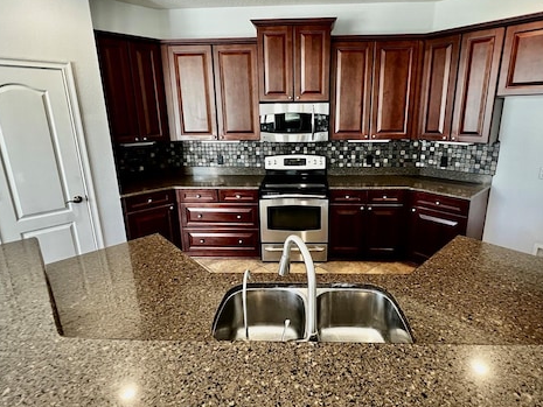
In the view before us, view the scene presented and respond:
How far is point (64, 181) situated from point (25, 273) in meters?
1.56

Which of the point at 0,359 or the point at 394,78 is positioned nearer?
the point at 0,359

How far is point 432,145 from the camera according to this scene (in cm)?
316

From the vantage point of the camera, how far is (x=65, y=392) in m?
0.66

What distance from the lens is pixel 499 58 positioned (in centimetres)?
234

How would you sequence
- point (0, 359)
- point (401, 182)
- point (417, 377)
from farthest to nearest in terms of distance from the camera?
point (401, 182) > point (0, 359) > point (417, 377)

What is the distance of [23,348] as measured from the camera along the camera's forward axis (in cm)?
80

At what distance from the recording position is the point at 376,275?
124cm

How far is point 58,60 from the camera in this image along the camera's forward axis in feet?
7.73

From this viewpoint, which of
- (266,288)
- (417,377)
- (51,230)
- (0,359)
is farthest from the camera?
(51,230)

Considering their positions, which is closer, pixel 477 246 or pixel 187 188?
pixel 477 246

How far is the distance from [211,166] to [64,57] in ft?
5.58

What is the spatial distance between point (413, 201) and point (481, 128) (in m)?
0.89

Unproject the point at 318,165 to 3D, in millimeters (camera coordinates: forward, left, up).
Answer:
(3297, -547, 448)

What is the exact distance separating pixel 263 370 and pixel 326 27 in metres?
2.97

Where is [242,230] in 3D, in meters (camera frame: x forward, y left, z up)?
(3.31, 0.30, -0.28)

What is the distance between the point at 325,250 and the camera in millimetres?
3142

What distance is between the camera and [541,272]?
1156mm

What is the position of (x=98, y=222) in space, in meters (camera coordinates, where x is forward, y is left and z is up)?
(2.78, 1.52, -0.15)

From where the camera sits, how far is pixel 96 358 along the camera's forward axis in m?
0.74

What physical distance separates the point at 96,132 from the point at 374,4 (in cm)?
299

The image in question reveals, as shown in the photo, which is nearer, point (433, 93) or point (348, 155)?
point (433, 93)

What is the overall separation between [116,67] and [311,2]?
2047 millimetres
